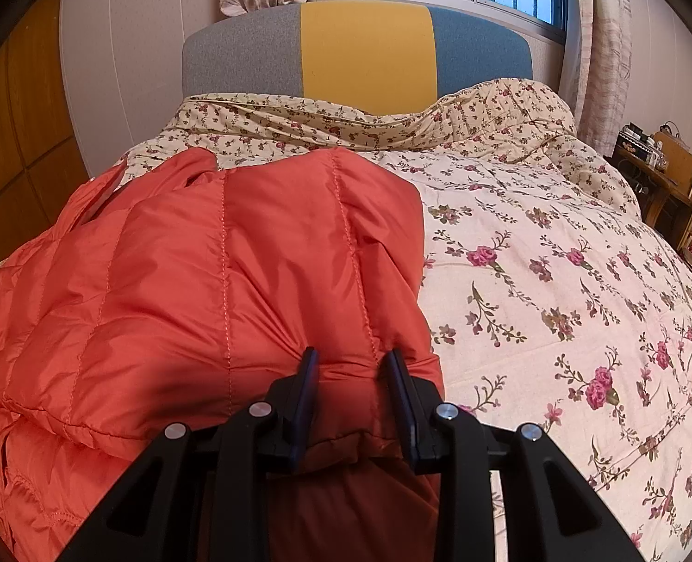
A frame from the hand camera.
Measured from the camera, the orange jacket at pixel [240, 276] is 5 inches away.
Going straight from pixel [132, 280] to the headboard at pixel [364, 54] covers 32 inches.
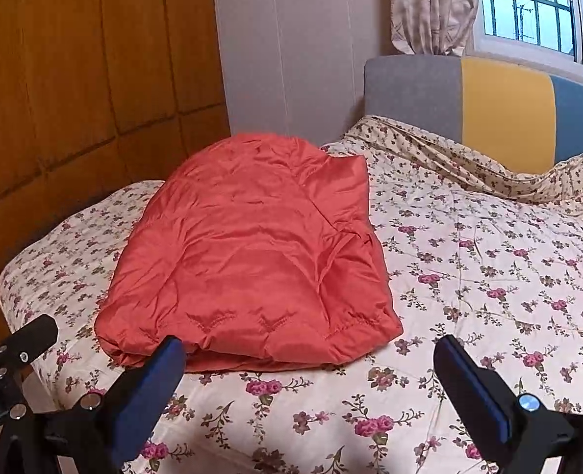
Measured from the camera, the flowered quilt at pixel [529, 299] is 12 inches away.
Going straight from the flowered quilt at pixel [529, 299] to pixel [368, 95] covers 38 inches.
